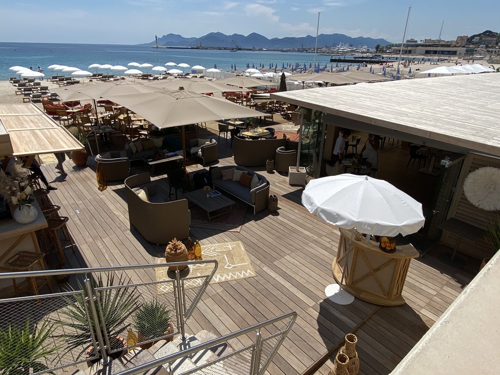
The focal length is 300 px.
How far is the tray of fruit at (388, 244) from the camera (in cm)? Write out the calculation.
Endpoints: (378, 245), (396, 245)
Actual size ≈ 27.2 cm
Apparent size = 396 - 378 = 18 px
Depth = focal length × actual size / apparent size = 300 × 27.2 / 18 = 453.3 cm
